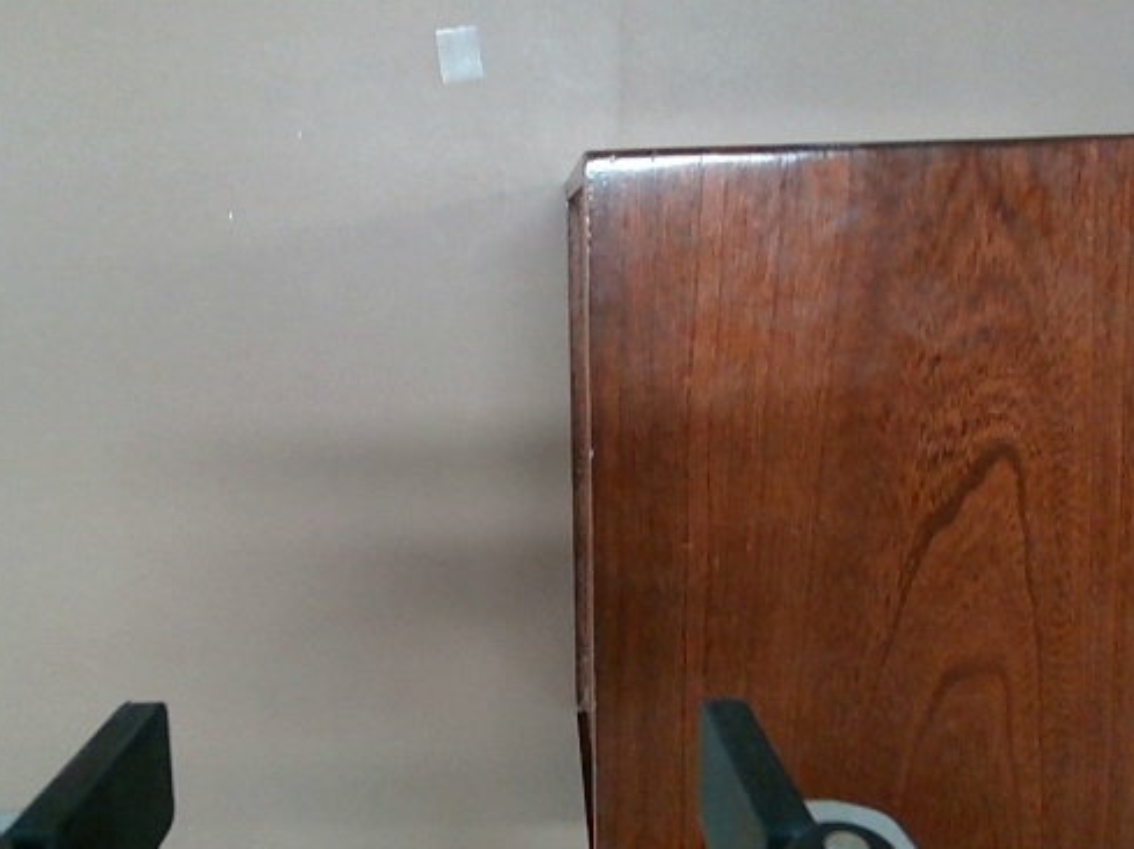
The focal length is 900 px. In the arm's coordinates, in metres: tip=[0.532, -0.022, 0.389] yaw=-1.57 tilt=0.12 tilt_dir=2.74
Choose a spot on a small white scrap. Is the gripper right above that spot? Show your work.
Small white scrap: at (458, 47)
Going straight down, the gripper lands at: (507, 370)
Gap right in the image ~ -0.026 m
Gap up in the image ~ 0.189 m
Image right, in the arm's axes = (cos(yaw), sin(yaw)) = (cos(-1.57), sin(-1.57)) = (0.001, -1.000)
Image up, in the arm's axes = (-sin(yaw), cos(yaw)) = (1.000, 0.001)
Move = gap right * image right + gap up * image up = -0.026 * (0.001, -1.000) + 0.189 * (1.000, 0.001) = (0.189, 0.026) m
Target = tip + move = (0.532, -0.022) + (0.189, 0.026) = (0.721, 0.004) m
Length of the move = sqrt(0.189**2 + 0.026**2) = 0.191 m
Lined up (within 0.02 m)? 0.191 >= 0.02, so no
